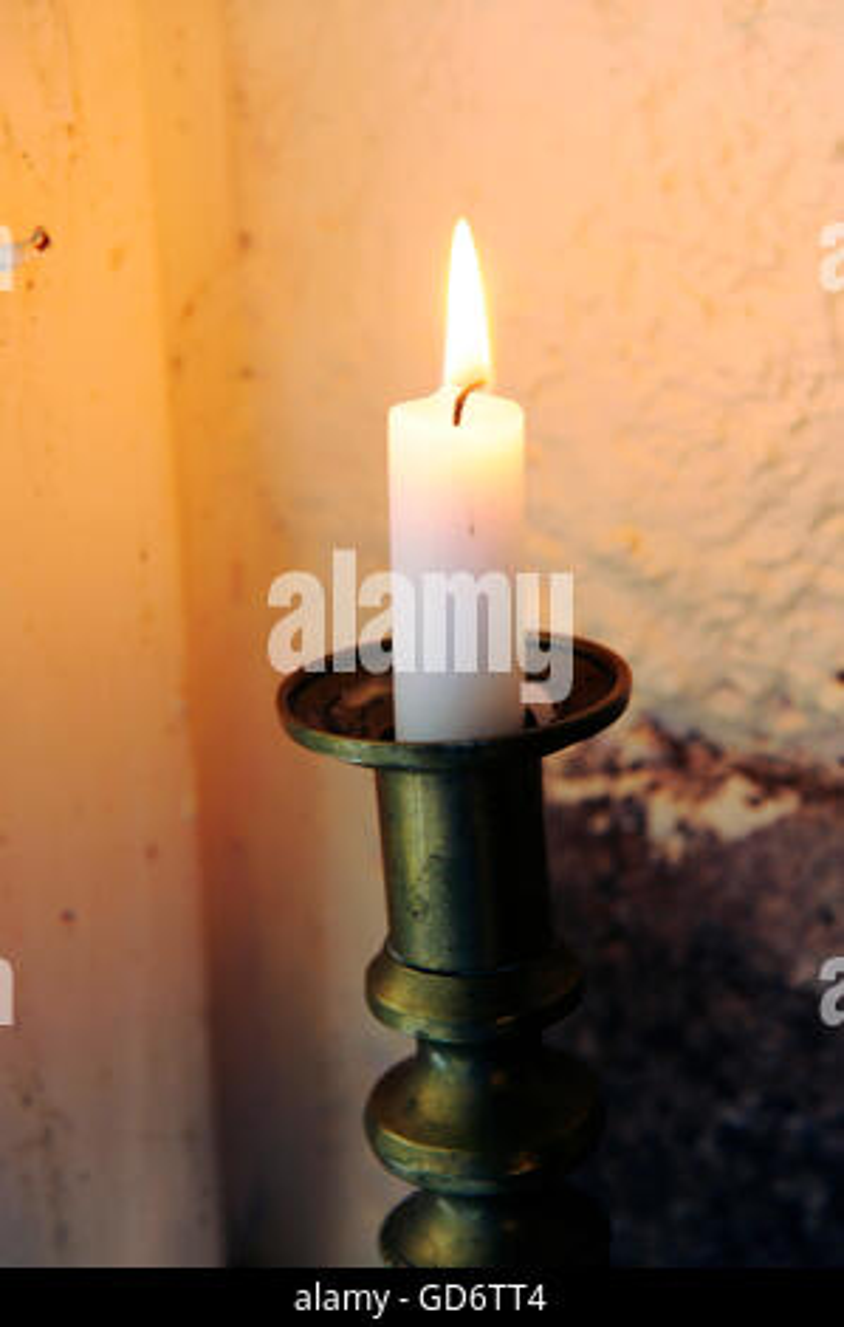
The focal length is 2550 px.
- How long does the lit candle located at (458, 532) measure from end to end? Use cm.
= 8
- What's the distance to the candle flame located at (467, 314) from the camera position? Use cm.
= 42
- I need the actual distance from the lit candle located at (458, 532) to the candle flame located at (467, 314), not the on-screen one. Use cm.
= 4
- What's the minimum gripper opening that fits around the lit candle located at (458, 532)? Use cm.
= 2
